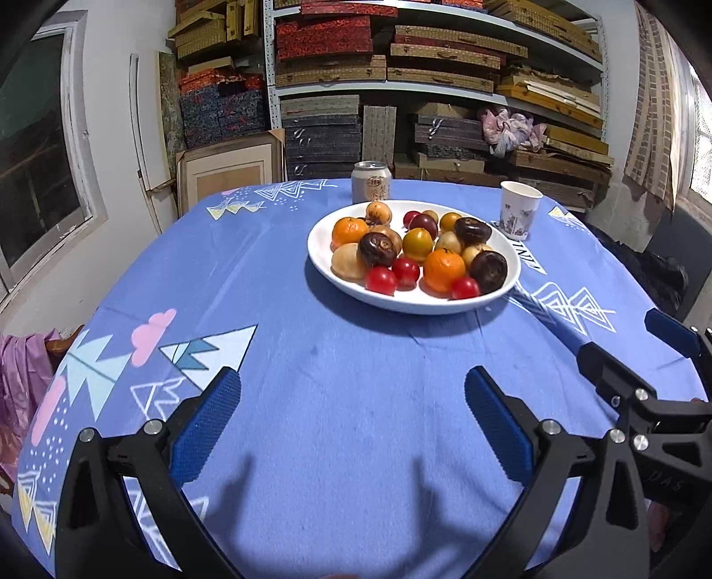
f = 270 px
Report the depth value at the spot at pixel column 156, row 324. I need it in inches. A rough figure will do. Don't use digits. Ten inches
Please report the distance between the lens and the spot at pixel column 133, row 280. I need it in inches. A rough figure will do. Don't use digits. Thirteen inches
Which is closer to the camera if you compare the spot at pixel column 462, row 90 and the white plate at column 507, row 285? The white plate at column 507, row 285
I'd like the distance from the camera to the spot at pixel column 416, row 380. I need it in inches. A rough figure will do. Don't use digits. Eight inches
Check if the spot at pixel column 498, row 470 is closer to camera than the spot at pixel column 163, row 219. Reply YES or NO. YES
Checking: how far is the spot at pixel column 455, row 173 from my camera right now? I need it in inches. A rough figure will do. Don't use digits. Forty-nine inches
